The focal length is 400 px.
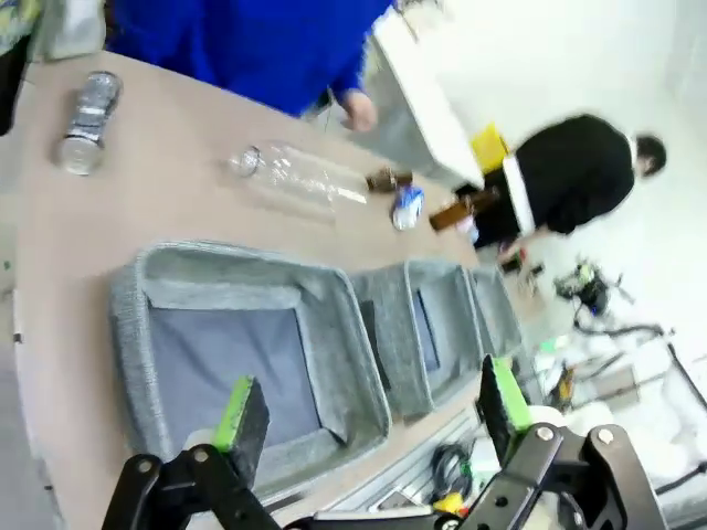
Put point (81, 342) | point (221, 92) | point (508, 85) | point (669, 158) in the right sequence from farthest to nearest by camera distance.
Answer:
point (669, 158), point (508, 85), point (221, 92), point (81, 342)

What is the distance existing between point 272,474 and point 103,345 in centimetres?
21.5

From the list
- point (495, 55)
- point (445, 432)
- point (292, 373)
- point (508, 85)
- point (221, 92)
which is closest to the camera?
point (292, 373)

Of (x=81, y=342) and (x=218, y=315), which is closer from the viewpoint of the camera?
(x=81, y=342)

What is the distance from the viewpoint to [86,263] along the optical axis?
1.028 ft

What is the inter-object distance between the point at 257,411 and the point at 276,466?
30.9 centimetres

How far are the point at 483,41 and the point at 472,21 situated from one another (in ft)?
0.472

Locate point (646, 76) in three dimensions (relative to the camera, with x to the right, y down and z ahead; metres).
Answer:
(2.177, -1.454, 2.164)

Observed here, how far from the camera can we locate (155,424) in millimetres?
241

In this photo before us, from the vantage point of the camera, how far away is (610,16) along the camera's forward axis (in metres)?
1.680

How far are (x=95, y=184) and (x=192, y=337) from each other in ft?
0.617

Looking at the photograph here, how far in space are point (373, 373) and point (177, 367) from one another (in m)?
0.231

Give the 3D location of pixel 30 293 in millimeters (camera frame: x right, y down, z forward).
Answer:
(-273, 18, 259)

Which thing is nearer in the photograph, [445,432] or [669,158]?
[445,432]

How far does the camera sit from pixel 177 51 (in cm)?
50.4

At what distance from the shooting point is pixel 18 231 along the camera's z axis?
10.34 inches

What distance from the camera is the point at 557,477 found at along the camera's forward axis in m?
0.085

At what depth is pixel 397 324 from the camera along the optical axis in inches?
21.00

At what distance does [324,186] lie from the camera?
2.229ft

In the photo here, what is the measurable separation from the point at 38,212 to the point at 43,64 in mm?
198

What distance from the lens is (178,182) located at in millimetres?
434

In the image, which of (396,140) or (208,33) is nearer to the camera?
(208,33)

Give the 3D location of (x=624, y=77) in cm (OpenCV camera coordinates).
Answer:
(194.1, -139.5, 218.0)
